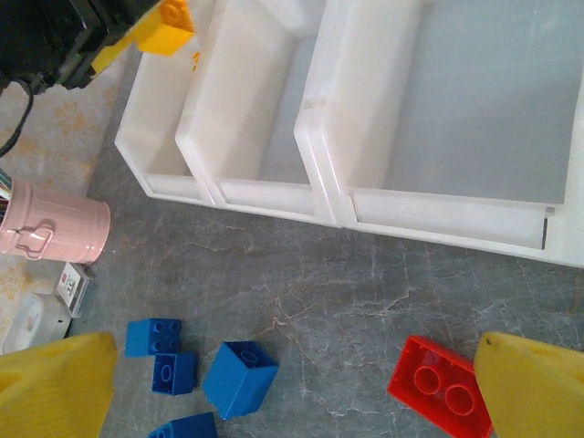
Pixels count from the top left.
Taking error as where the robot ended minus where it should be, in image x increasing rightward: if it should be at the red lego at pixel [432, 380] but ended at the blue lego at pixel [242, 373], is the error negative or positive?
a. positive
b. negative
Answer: b
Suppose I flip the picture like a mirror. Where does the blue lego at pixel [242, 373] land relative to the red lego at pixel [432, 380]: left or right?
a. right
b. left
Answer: a
